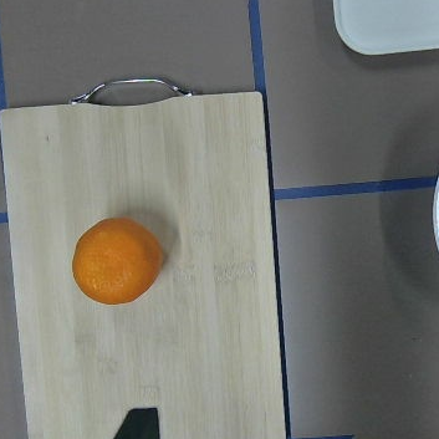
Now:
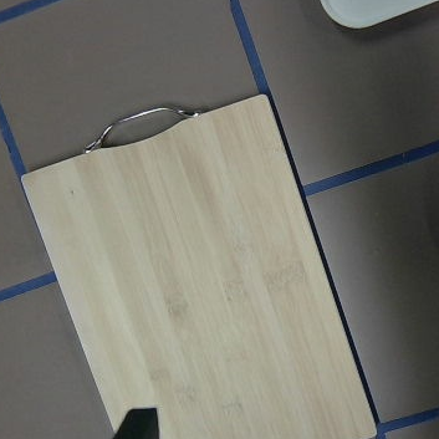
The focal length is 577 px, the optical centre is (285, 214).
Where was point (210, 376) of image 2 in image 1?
[137, 352]
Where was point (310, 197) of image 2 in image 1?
[279, 201]
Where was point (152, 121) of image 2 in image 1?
[144, 90]
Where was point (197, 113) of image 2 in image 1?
[190, 94]
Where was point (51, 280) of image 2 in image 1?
[2, 220]
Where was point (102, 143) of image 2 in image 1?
[90, 99]
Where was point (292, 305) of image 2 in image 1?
[235, 301]
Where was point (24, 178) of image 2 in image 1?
[2, 113]
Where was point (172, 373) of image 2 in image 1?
[99, 341]
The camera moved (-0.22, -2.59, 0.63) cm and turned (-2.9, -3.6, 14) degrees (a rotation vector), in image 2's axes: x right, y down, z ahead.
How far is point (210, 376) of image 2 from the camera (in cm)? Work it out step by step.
Same point in image 1: (137, 352)
Lens distortion: small
Corrected for the turn = (137, 352) rotated by (2.9, 3.6, -14) degrees = (209, 347)
Parallax in y = 347 - 376 = -29 px
Pixels from centre = 347 - 214 = 133 px
Depth = (focal length · move down - pixels from centre · move ahead) / parallax = (577 · (-2.59) - 133 · 0.63) / (-29) = (-1494.43 - 83.79) / (-29) = -1578.22 / (-29) = 54.4 cm
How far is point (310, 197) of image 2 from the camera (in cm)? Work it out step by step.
Same point in image 1: (279, 201)
Lens distortion: small
Corrected for the turn = (279, 201) rotated by (2.9, 3.6, -14) degrees = (308, 169)
Parallax in y = 169 - 197 = -28 px
Pixels from centre = 169 - 214 = -45 px
Depth = (focal length · move down - pixels from centre · move ahead) / parallax = (577 · (-2.59) - (-45) · 0.63) / (-28) = (-1494.43 - (-28.35)) / (-28) = -1466.08 / (-28) = 52.4 cm
